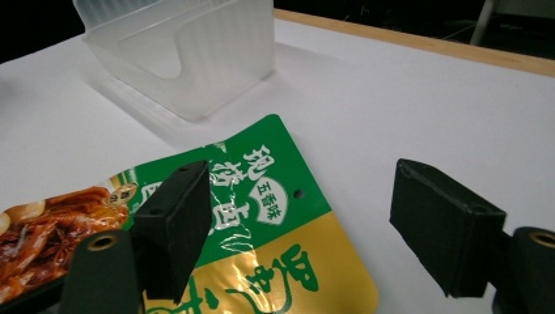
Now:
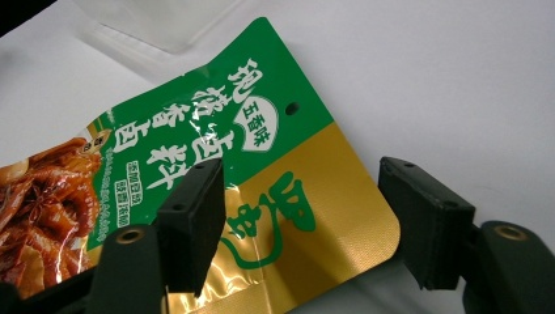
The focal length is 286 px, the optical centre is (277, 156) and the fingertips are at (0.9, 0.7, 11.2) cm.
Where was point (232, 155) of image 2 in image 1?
[248, 223]
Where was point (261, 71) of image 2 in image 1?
[273, 157]
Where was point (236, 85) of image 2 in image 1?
[251, 165]
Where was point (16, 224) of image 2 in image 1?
[40, 265]
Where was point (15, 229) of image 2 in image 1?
[39, 270]
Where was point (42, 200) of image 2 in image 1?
[67, 244]
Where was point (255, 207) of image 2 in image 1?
[268, 268]
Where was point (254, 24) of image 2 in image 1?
[268, 118]
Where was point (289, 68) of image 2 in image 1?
[296, 160]
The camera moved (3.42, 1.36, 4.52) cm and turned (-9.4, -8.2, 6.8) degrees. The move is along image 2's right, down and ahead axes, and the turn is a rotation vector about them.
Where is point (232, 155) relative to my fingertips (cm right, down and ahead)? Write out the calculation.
In image 1: (248, 223)
Lens distortion: small
Corrected for the turn = (248, 223) rotated by (9.4, 8.2, -6.8) degrees = (294, 175)
Disparity in x = 294 − 232 = 62 px
Pixels from centre = 294 − 277 = 17 px
Depth = (focal length × move right − pixels from centre × move ahead) / disparity = (286 × 3.42 − 17 × 4.52) / 62 = (978.12 − 76.84) / 62 = 901.28 / 62 = 14.5 cm
Right of the camera = (x − centre x) × depth / focal length = (232 − 277) × 14.5 / 286 = -2.3 cm
Down from the camera = (y − centre y) × depth / focal length = (155 − 156) × 14.5 / 286 = -0.1 cm
From the fingertips = (right, down, depth) − fingertips = (-2.3, -0.1, 14.5) − (0.9, 0.7, 11.2) = (-3.2, -0.8, 3.3) cm
Between the fingers? no
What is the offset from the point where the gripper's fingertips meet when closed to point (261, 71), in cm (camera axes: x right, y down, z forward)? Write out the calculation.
In image 1: (273, 157)
Lens distortion: small
Corrected for the turn = (273, 157) rotated by (9.4, 8.2, -6.8) degrees = (312, 108)
Disparity in x = 312 − 261 = 51 px
Pixels from centre = 312 − 277 = 35 px
Depth = (focal length × move right − pixels from centre × move ahead) / disparity = (286 × 3.42 − 35 × 4.52) / 51 = (978.12 − 158.2) / 51 = 819.92 / 51 = 16.1 cm
Right of the camera = (x − centre x) × depth / focal length = (261 − 277) × 16.1 / 286 = -0.9 cm
Down from the camera = (y − centre y) × depth / focal length = (71 − 156) × 16.1 / 286 = -4.8 cm
From the fingertips = (right, down, depth) − fingertips = (-0.9, -4.8, 16.1) − (0.9, 0.7, 11.2) = (-1.8, -5.5, 4.9) cm
Between the fingers? no
